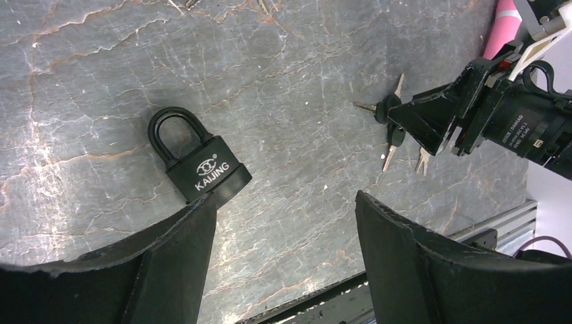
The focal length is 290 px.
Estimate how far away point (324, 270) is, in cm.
34.8
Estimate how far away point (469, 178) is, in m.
0.502
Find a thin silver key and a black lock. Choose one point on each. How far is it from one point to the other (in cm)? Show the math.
Thin silver key: pixel (423, 165), depth ≈ 42.7 cm
Black lock: pixel (209, 171), depth ≈ 23.4 cm
Offset in the image plane ≈ 26.0 cm
Depth offset = 42.7 - 23.4 = 19.3 cm
Straight-line distance = √(offset in the image plane² + depth offset²) = √(26.0² + 19.3²) = 32.4 cm
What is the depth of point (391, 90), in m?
0.373
